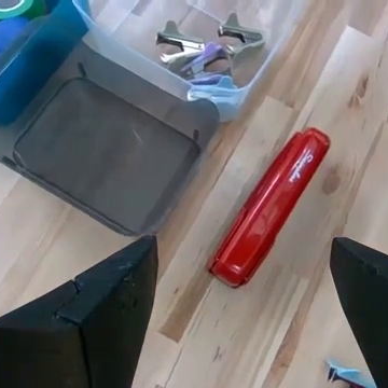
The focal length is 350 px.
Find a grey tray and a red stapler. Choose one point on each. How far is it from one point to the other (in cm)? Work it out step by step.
Grey tray: at (103, 146), depth ~ 37.1 cm
Red stapler: at (272, 208), depth ~ 31.4 cm
Difference across the image ~ 18.1 cm
Depth difference = 37.1 - 31.4 = 5.7 cm
Total distance = sqrt(difference across the image**2 + depth difference**2) = sqrt(18.1**2 + 5.7**2) = 19.0 cm
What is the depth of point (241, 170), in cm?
37.9
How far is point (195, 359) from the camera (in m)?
0.328
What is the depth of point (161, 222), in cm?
35.6
